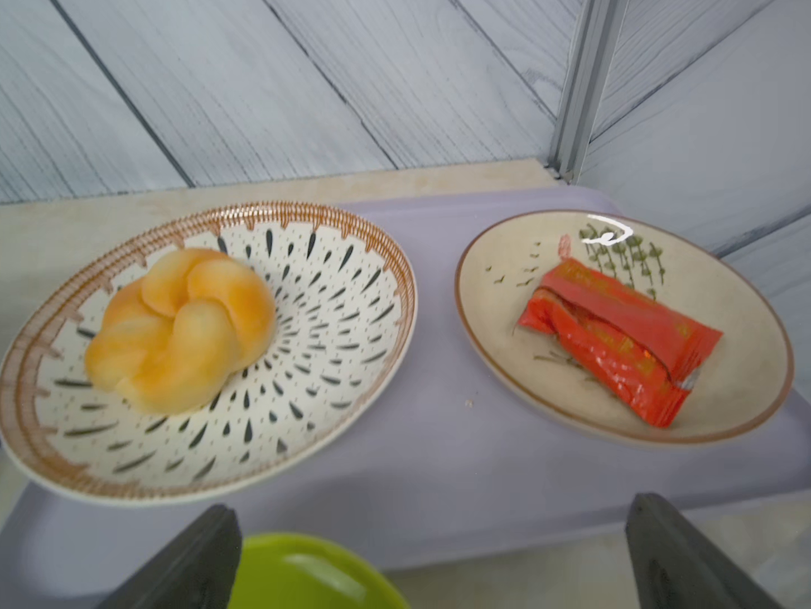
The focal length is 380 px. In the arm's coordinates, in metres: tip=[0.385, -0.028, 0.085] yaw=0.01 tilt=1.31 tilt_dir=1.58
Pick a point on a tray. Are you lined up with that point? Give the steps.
Tray: at (452, 477)
Where the gripper would land, going straight down: (419, 590)
Error right in the picture ≈ 0.014 m
Error up in the picture ≈ 0.040 m
Picture right, in the arm's axes = (cos(yaw), sin(yaw)) = (cos(0.01), sin(0.01)) = (1.000, 0.010)
Picture up, in the arm's axes = (-sin(yaw), cos(yaw)) = (-0.010, 1.000)
Move = error right × picture right + error up × picture up = 0.014 × (1.000, 0.010) + 0.040 × (-0.010, 1.000) = (0.014, 0.040) m
New position = tip + move = (0.385, -0.028) + (0.014, 0.040) = (0.399, 0.012) m
Distance to move = √(0.014² + 0.040²) = 0.042 m
Lined up (within 0.02 m)? 0.042 ≥ 0.02, so no
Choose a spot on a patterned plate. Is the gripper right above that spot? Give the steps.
Patterned plate: at (102, 451)
Where the gripper would land, going straight down: (419, 590)
Error right in the picture ≈ -0.137 m
Error up in the picture ≈ 0.041 m
Picture right, in the arm's axes = (cos(yaw), sin(yaw)) = (cos(0.01), sin(0.01)) = (1.000, 0.010)
Picture up, in the arm's axes = (-sin(yaw), cos(yaw)) = (-0.010, 1.000)
Move = error right × picture right + error up × picture up = -0.137 × (1.000, 0.010) + 0.041 × (-0.010, 1.000) = (-0.137, 0.040) m
New position = tip + move = (0.385, -0.028) + (-0.137, 0.040) = (0.248, 0.012) m
Distance to move = √((-0.137)² + 0.040²) = 0.143 m
Lined up (within 0.02 m)? 0.143 ≥ 0.02, so no
